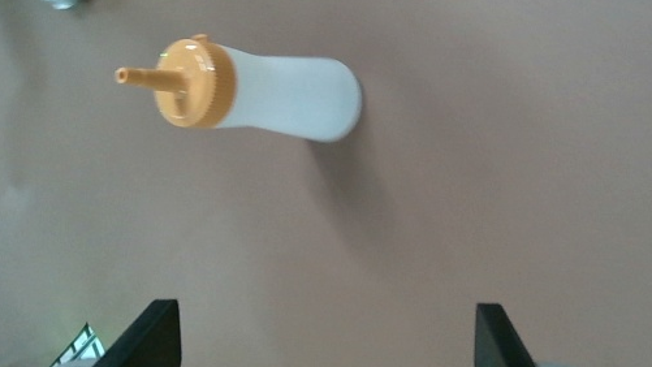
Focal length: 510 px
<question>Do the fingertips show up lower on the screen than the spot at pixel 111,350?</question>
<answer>No.</answer>
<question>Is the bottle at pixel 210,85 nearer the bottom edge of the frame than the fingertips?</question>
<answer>No.</answer>
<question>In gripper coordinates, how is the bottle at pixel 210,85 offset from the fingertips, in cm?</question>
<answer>Left by 7.7 cm, up by 7.0 cm and forward by 13.5 cm.</answer>
